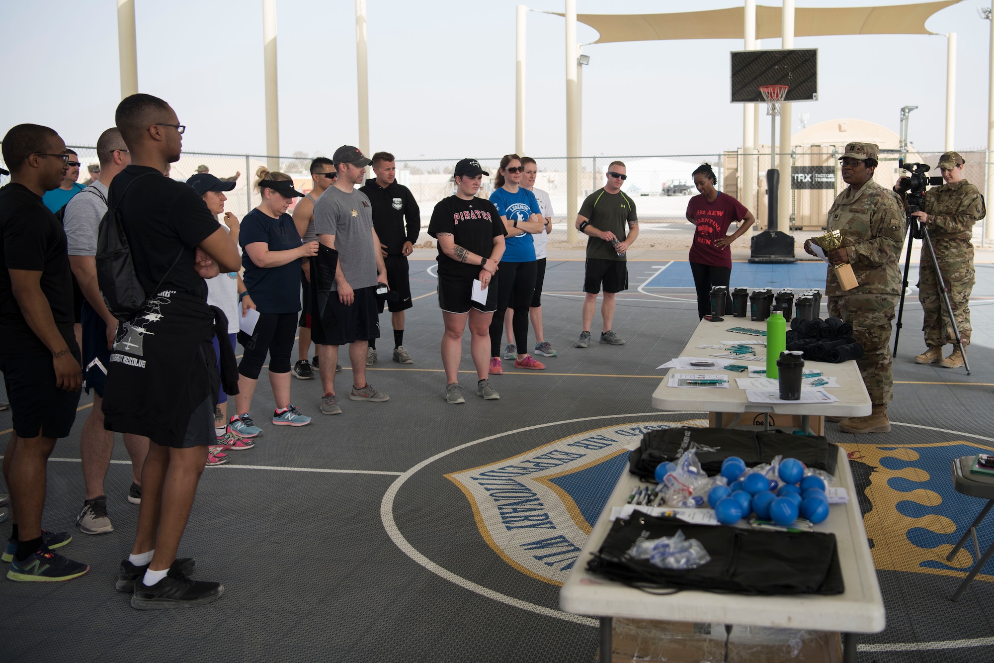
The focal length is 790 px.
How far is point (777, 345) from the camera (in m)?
3.660
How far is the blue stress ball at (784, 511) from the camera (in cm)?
220.9
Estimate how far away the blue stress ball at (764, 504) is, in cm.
226.6
